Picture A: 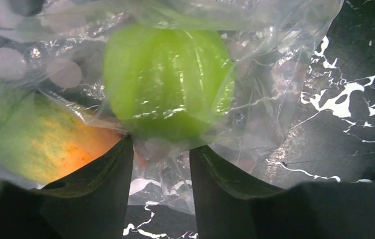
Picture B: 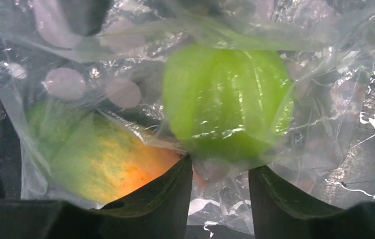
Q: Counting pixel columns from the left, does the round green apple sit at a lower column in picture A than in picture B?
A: yes
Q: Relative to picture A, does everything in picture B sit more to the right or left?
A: right
